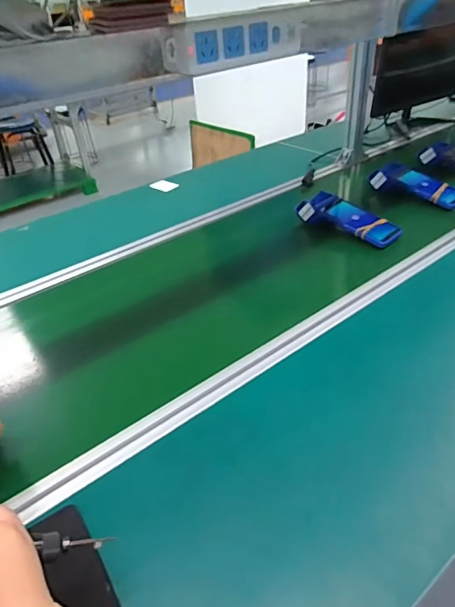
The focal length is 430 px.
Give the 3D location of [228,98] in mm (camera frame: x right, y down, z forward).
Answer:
(6, -1205, 2544)

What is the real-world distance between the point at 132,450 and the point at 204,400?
111 mm

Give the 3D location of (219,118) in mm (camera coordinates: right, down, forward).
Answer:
(-48, -1115, 2622)

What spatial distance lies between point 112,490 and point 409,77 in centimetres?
233.1

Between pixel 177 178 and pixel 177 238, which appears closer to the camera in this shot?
pixel 177 238

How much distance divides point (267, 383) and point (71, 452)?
28.2cm

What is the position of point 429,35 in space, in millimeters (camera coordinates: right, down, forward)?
(913, -1212, 1960)

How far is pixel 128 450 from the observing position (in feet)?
1.722

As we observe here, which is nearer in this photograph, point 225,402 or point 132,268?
point 225,402

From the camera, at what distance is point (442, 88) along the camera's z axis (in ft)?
6.811

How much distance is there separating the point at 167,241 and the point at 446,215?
0.637 metres

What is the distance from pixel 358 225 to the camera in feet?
2.908

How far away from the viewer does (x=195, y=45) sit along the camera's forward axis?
523mm

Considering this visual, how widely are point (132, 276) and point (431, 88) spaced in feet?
6.474

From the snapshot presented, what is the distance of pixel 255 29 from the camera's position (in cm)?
56.6

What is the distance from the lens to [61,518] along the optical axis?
1.486 ft

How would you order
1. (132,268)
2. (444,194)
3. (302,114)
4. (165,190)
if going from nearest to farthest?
1. (132,268)
2. (444,194)
3. (165,190)
4. (302,114)

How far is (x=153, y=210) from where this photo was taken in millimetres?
1155

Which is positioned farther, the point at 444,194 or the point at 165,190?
the point at 165,190

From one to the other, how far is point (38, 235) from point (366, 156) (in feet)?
3.042

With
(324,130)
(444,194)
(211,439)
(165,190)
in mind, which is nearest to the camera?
(211,439)

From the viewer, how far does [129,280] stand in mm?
849

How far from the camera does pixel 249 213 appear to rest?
1007 mm
